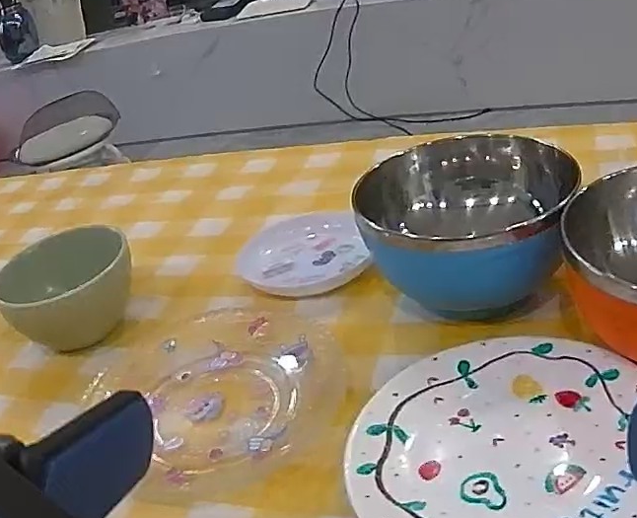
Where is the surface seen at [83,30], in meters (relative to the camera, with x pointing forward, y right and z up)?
(2.121, -0.735, 0.691)

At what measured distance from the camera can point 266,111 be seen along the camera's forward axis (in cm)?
189.2

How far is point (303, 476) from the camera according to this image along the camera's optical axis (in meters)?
0.325

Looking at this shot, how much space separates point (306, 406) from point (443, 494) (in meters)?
0.098

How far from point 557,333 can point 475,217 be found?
8.5 centimetres

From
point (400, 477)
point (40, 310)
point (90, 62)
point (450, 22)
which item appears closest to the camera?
point (400, 477)

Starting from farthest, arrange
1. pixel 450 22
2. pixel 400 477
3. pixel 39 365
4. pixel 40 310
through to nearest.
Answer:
pixel 450 22 → pixel 39 365 → pixel 40 310 → pixel 400 477

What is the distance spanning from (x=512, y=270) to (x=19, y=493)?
0.300m

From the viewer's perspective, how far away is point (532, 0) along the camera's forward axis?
155.5 cm

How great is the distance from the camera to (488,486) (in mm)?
287

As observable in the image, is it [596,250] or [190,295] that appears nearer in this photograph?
[596,250]

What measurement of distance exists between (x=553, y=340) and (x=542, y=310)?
0.046 m

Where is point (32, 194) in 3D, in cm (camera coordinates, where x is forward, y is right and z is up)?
(72.9, -29.9, 6.4)

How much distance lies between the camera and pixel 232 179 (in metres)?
0.640

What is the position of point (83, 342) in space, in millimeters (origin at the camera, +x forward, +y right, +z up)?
(443, -147, -52)

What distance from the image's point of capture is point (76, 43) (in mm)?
2069

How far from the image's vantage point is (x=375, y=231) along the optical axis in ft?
1.200

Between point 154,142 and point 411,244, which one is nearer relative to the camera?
point 411,244

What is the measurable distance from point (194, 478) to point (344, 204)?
0.887ft

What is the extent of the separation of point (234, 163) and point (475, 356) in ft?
1.241

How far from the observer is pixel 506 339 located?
1.163ft

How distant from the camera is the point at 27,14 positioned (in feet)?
6.919

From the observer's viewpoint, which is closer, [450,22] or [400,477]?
[400,477]
